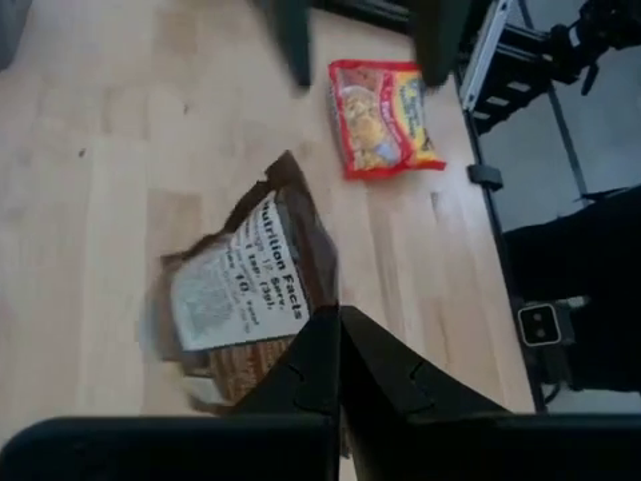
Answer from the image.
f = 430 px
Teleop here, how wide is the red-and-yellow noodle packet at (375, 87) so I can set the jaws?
Somewhere near 104 millimetres.

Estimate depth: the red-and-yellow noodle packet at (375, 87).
The red-and-yellow noodle packet at (375, 87) sits about 494 millimetres away.

